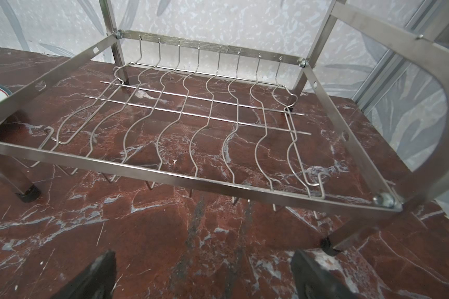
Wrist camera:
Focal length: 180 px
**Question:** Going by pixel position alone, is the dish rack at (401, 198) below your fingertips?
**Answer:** No.

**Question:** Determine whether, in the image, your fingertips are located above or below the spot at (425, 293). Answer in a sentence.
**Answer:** In the image, the fingertips are above the spot at (425, 293).

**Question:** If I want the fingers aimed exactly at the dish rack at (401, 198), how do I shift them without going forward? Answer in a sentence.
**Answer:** The alignment correction needed for the dish rack in the gripper's frame is 12.9 cm right and 1.5 cm up.

